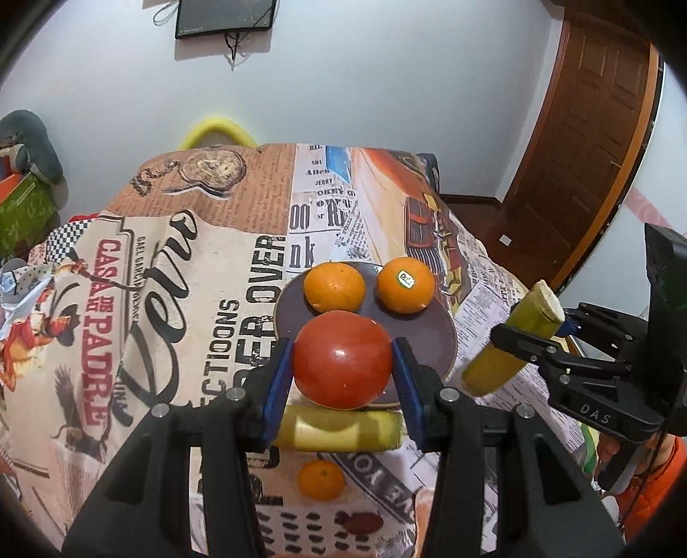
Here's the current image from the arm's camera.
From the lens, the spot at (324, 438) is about 169 mm away.
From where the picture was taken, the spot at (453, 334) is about 269 mm away.
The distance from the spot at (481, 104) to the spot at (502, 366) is 1776 mm.
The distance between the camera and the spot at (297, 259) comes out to 346 mm.
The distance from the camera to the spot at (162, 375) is 191 mm.
